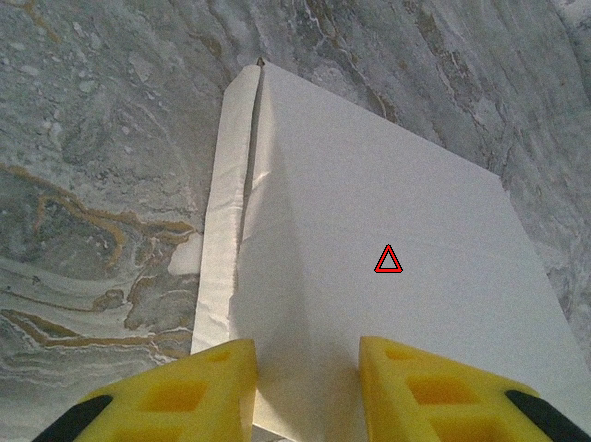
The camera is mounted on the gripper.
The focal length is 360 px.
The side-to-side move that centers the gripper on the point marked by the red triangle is 2.9 cm to the right.
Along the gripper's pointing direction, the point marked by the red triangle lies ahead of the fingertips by 3.9 cm.
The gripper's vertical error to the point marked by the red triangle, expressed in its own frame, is 0.6 cm up.
